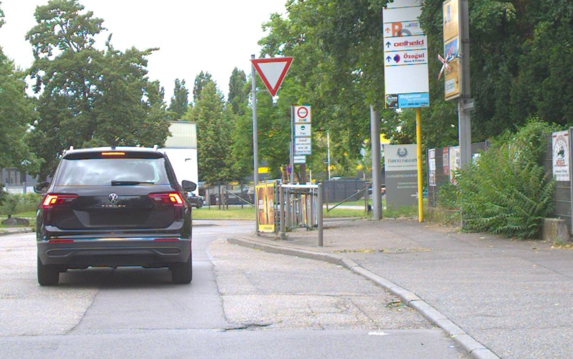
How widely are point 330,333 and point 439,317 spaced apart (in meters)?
1.49

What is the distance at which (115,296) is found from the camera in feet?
57.9

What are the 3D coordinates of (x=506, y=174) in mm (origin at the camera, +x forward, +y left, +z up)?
(25720, -3444, 81)

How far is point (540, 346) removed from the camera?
12204 millimetres

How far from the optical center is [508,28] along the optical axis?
123 ft

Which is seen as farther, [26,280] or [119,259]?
[26,280]

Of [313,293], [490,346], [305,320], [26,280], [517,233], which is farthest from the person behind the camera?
[517,233]

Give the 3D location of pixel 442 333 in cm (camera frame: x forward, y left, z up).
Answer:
(1345, -129, -126)

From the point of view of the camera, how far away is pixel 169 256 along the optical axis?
709 inches

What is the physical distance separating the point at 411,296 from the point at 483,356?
519 centimetres

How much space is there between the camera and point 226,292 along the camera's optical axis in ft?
59.3

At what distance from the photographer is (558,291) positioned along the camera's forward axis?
54.5 feet

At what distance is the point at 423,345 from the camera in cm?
1275

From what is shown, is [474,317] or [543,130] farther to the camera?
[543,130]

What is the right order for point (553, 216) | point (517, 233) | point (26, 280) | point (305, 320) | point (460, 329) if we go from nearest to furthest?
point (460, 329)
point (305, 320)
point (26, 280)
point (553, 216)
point (517, 233)

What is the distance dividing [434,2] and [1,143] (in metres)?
40.0

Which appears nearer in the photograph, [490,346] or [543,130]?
[490,346]

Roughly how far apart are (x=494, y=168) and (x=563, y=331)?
44.1 feet

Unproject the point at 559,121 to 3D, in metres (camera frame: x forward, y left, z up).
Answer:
(26.97, -4.47, 0.95)

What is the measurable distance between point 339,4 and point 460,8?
15.8 metres

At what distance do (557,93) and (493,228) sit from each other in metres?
2.53

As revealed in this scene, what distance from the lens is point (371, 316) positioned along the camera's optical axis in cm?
1502

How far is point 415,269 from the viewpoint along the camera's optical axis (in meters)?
20.4
